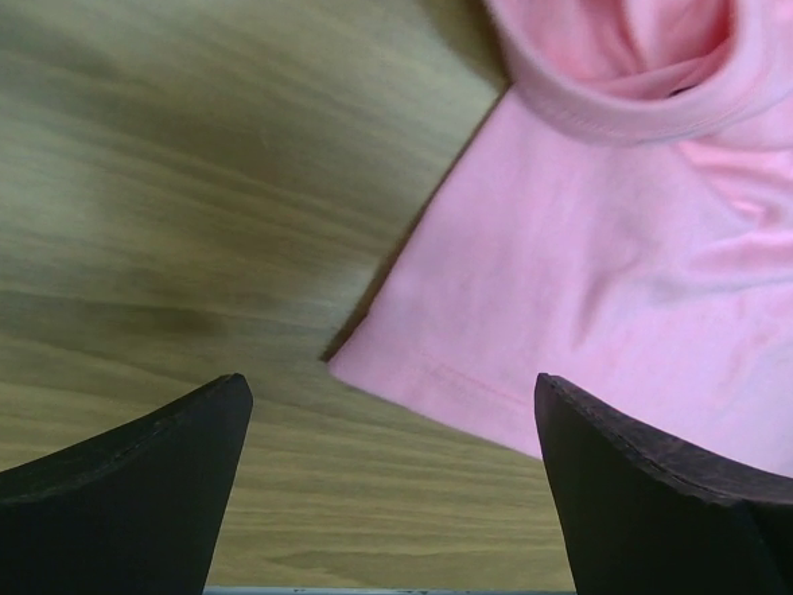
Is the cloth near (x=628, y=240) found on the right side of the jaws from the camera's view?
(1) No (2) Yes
(2)

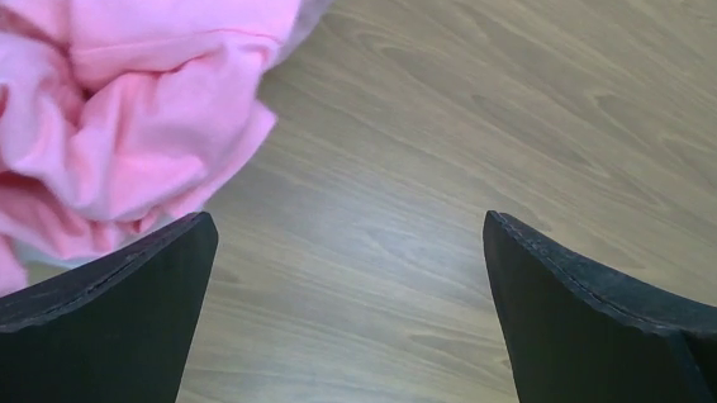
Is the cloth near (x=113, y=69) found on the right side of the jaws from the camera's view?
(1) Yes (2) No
(2)

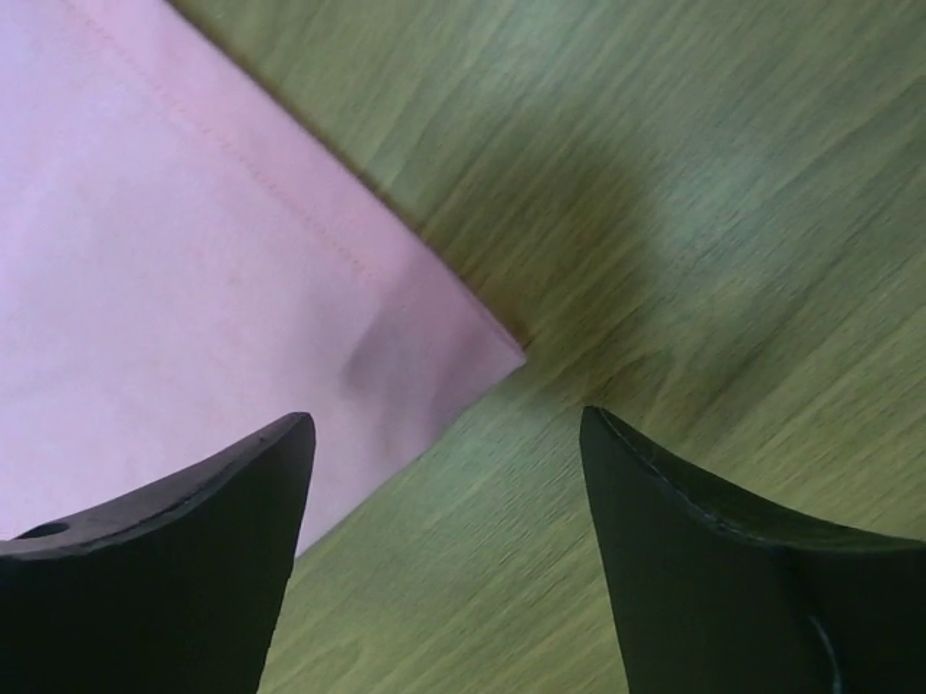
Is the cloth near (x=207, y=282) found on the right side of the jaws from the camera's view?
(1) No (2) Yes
(1)

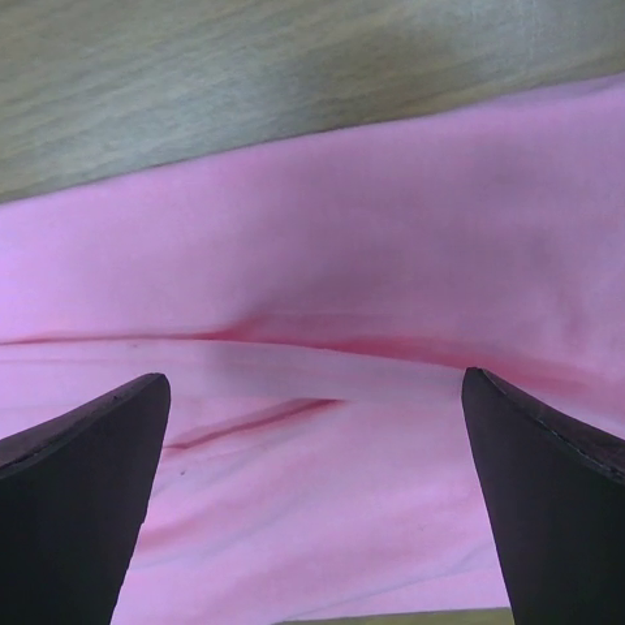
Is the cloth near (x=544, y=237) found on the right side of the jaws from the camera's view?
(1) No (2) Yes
(2)

